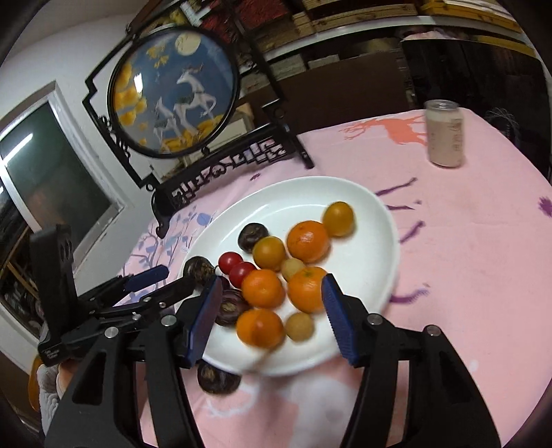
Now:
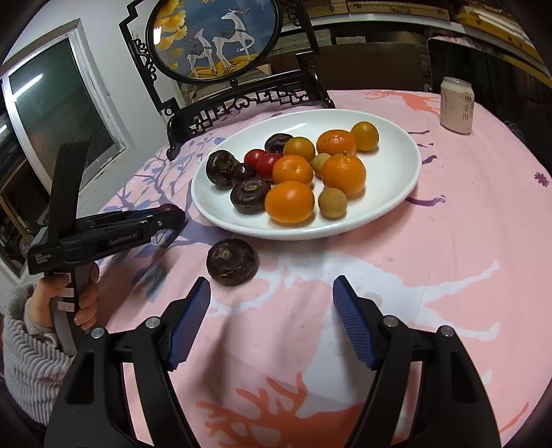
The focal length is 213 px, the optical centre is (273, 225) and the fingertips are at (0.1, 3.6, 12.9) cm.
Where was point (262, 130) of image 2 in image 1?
[237, 215]
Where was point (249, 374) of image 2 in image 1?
out of view
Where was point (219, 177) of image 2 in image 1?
[197, 284]
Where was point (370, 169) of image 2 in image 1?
[342, 266]
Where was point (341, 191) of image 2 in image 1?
[307, 315]
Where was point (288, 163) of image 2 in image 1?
[256, 283]
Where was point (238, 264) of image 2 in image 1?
[221, 386]
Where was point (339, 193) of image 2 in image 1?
[305, 317]
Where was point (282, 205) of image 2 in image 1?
[253, 334]
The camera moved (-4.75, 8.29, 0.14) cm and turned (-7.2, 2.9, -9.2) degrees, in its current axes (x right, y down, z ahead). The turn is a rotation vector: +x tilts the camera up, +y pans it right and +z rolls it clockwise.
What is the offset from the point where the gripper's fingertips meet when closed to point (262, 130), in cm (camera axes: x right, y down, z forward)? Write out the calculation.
Match in image 1: (237, 215)
Lens distortion: too large to triangulate
Depth ~ 30.8 cm
Right of the camera ~ -1.6 cm
Down from the camera ~ -14.7 cm
Offset = (right, down, depth) - fingertips = (-1.6, -14.7, 30.8) - (0.1, 3.6, 12.9) = (-1.7, -18.3, 17.9) cm
Between the fingers? no
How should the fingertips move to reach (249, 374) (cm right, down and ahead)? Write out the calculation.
Match in image 1: out of view, so can't triangulate
Depth ~ 11.1 cm
Right of the camera ~ -1.5 cm
Down from the camera ~ 9.6 cm
Offset = (right, down, depth) - fingertips = (-1.5, 9.6, 11.1) - (0.1, 3.6, 12.9) = (-1.6, 6.0, -1.8) cm
Between the fingers? no
